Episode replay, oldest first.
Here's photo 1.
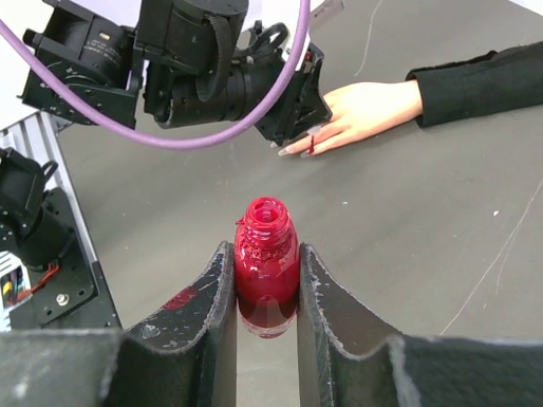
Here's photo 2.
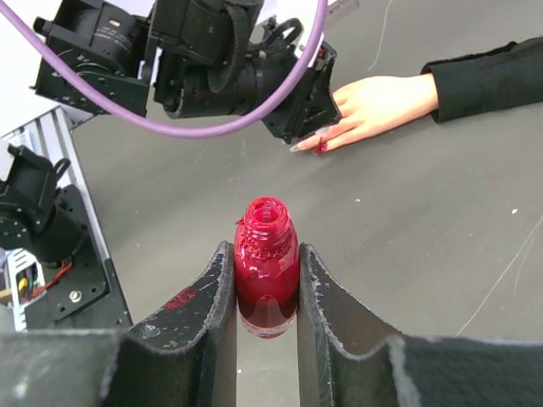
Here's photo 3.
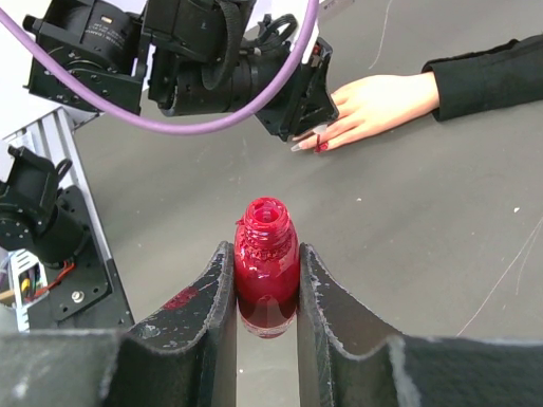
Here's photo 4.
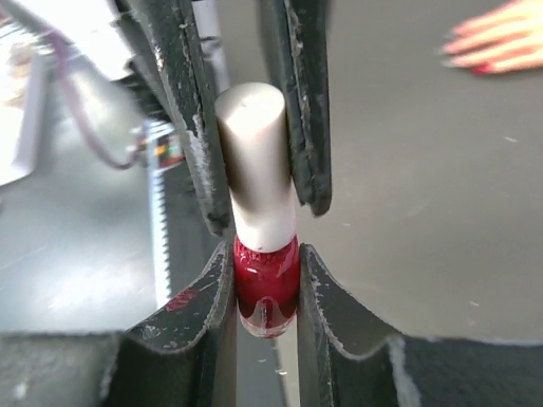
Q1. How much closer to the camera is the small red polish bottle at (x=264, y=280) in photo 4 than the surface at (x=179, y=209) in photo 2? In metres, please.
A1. 0.418 metres.

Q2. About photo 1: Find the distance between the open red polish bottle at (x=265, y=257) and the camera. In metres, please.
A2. About 0.119 metres.

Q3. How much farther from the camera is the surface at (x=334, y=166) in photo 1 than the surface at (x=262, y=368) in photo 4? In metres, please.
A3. 0.101 metres.

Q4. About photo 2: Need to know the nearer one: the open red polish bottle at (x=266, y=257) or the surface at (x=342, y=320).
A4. The surface at (x=342, y=320).

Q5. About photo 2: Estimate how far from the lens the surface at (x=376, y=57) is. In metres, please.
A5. About 0.598 metres.

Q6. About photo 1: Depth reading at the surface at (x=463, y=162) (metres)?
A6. About 0.477 metres.

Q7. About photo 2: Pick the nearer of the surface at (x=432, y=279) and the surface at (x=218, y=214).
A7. The surface at (x=432, y=279).

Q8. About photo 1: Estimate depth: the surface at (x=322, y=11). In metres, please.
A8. About 0.325 metres.

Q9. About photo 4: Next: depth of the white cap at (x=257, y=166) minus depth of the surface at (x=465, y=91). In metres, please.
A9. About -0.354 metres.

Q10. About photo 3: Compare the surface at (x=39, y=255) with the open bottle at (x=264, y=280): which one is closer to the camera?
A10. The open bottle at (x=264, y=280).

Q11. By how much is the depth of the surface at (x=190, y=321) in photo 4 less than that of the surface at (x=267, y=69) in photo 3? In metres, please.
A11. 0.257 metres.

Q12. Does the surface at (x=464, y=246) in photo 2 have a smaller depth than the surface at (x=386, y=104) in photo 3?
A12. Yes.

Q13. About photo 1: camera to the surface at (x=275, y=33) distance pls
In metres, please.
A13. About 0.335 metres.

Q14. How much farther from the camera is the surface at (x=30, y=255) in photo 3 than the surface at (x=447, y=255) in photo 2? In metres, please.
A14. 0.148 metres.

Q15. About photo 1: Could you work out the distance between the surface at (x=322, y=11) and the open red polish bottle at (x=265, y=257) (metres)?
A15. About 0.270 metres.

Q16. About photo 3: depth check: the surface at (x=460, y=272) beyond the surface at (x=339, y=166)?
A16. No.

